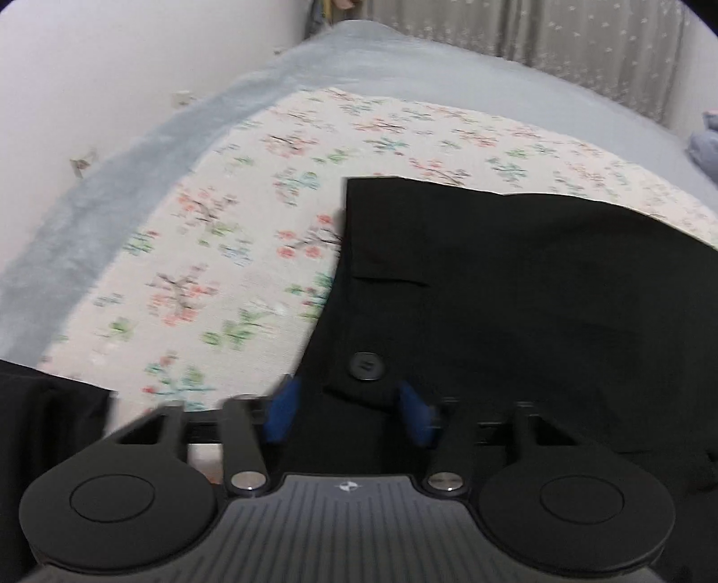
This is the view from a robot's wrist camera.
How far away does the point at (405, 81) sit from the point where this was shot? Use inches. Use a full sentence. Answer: Seen from the camera, the point at (405, 81) lies at a depth of 18 inches.
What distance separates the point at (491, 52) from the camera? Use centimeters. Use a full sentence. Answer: From where the picture was taken, the point at (491, 52) is about 136 centimeters away.
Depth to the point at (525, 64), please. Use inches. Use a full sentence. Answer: Along the camera's viewing axis, the point at (525, 64) is 52 inches out.
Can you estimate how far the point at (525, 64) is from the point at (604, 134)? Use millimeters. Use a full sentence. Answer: As the crow flies, the point at (604, 134) to the point at (525, 64) is 1505 millimeters.
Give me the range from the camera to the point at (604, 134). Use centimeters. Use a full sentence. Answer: The range from the camera to the point at (604, 134) is 41 centimeters.
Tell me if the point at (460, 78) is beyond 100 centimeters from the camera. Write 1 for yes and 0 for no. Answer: 0
